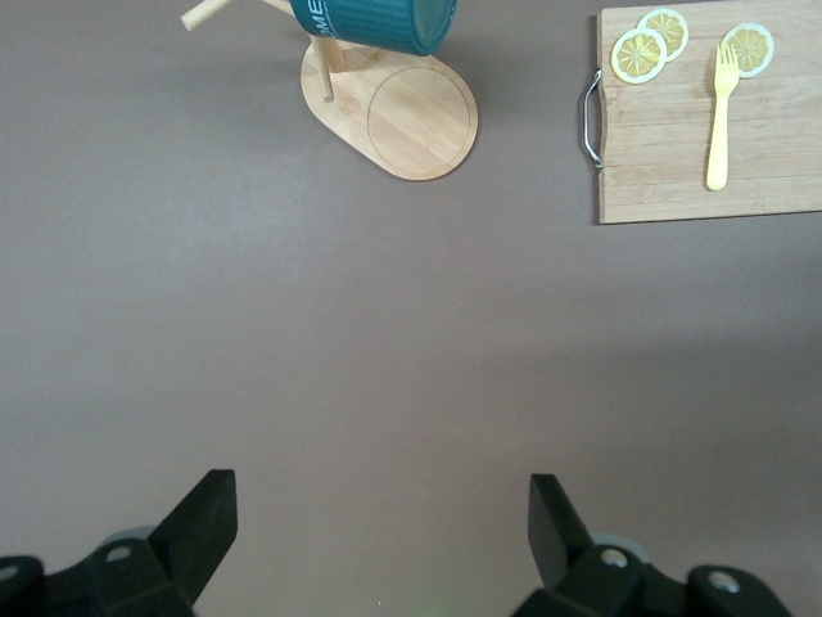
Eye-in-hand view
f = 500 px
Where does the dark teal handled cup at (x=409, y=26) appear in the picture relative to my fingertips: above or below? Above.
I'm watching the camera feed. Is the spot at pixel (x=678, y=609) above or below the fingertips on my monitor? Below.
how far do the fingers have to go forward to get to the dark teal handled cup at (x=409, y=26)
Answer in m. 0.182 metres.
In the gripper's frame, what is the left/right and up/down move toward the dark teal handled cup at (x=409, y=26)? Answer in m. 0.006 metres right, 0.236 metres up.
